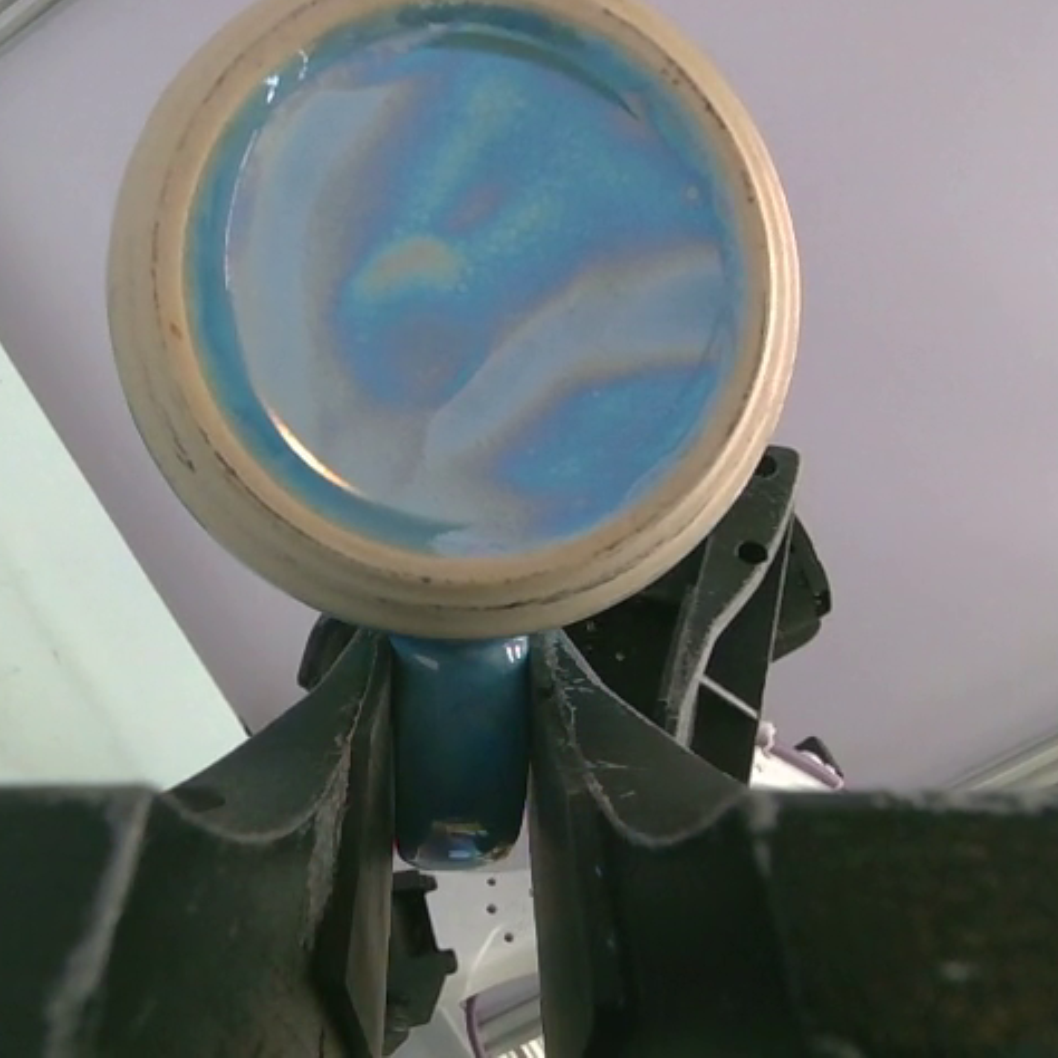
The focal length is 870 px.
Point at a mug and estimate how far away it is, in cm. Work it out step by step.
Pixel: (454, 264)
Endpoints: (211, 532), (777, 178)
Size in pixels = √((777 − 211)² + (532 − 178)²) = 668 px
Real size ≈ 8.0 cm
Distance = focal length × real size / size in pixels = 870 × 8.0 / 668 = 10.4 cm
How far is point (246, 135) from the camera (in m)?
0.10
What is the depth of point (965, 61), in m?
0.70
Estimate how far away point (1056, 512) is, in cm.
74.1
